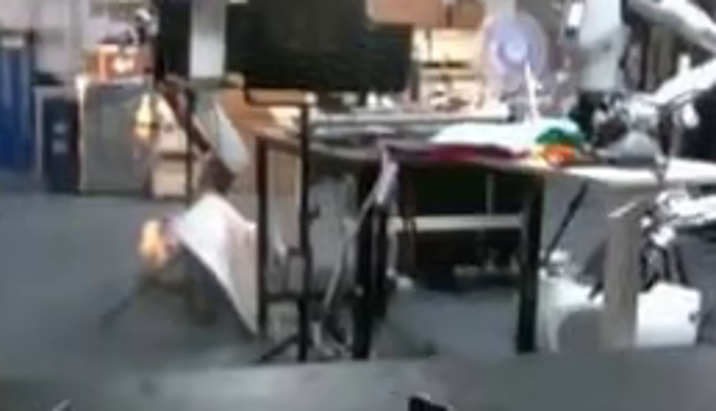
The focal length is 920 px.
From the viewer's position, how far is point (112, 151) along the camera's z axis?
20.301 ft

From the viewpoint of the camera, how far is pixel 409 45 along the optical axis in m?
4.232

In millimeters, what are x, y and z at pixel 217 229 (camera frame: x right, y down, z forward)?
(-537, 89, 3400)

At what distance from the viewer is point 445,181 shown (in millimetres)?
4209

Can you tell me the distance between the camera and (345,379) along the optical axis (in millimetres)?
651

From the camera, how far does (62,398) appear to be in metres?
0.583

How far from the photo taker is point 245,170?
4.004m

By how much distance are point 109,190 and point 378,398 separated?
5922mm

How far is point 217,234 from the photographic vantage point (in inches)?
133.34

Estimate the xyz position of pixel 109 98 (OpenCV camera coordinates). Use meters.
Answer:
(-1.720, -0.736, 6.101)

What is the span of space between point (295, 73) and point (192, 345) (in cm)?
124.8

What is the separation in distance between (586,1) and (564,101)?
33.0 centimetres

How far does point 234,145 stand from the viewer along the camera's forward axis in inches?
153.77

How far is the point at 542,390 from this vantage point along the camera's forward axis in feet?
2.141

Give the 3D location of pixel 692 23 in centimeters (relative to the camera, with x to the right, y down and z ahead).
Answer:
(95.5, -53.0, 283.8)
